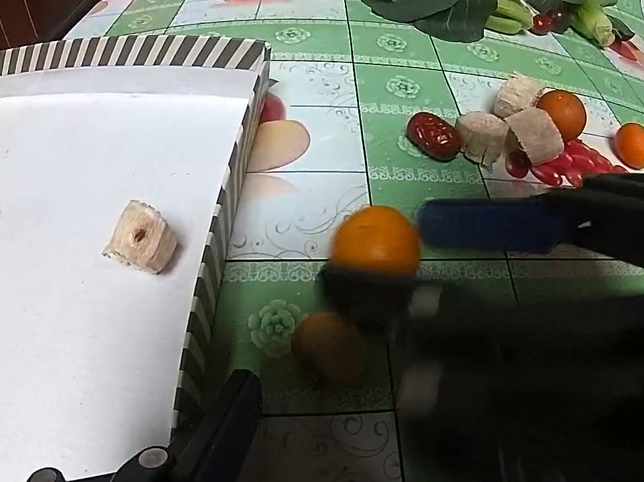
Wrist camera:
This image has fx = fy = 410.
Tell which is farther away: the date at column 433, row 136 or the orange at column 378, row 240.
1) the date
2) the orange
1) the date
Camera distance of the table at column 323, row 463?
1) 10.3 in
2) 2.3 in
3) 4.9 in
3) 4.9 in
Depth-wise, which is further back, the box at column 124, row 53 or the pale chunk at column 142, row 238?
1) the pale chunk
2) the box
2) the box
